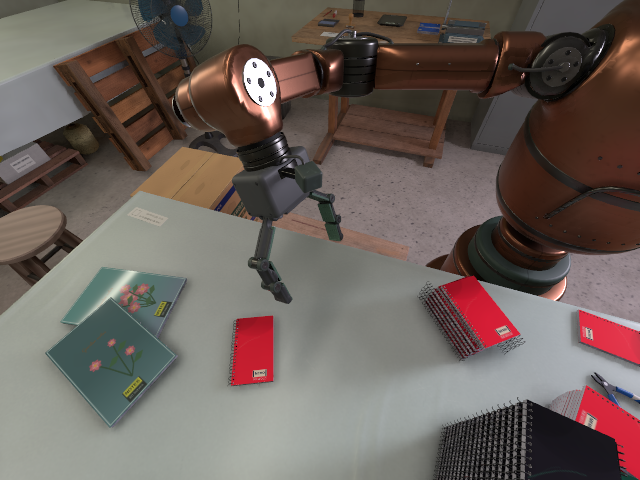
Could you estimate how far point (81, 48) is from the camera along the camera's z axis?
1748 mm

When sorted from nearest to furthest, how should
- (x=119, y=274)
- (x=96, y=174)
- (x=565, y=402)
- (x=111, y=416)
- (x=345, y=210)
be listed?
1. (x=565, y=402)
2. (x=111, y=416)
3. (x=119, y=274)
4. (x=345, y=210)
5. (x=96, y=174)

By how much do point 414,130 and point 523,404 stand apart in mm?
2370

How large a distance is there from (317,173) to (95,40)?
2439 mm

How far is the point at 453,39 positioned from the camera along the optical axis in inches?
63.54

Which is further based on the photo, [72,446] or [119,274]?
[119,274]

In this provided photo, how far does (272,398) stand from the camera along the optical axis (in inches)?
19.91

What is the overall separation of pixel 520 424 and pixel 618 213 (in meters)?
0.55

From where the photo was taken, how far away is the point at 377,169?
7.015 ft

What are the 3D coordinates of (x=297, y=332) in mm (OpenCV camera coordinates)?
(-46, 189, 581)

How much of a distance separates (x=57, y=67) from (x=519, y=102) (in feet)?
9.46

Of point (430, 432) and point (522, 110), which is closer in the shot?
point (430, 432)

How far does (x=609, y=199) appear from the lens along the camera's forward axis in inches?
22.04

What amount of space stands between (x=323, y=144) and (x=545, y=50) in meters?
1.83

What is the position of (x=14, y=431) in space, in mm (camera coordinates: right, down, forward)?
(-513, 321, 477)

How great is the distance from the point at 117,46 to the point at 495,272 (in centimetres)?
257.7

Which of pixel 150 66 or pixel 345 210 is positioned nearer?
pixel 345 210

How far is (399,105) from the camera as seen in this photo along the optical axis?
2656 mm

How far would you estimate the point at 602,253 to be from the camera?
2.285ft

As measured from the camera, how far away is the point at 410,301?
2.045 ft

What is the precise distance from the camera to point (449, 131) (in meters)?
2.47

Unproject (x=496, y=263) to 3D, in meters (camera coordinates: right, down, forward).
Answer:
(0.578, 0.077, 0.929)

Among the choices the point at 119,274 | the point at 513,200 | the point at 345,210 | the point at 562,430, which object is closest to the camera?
the point at 562,430
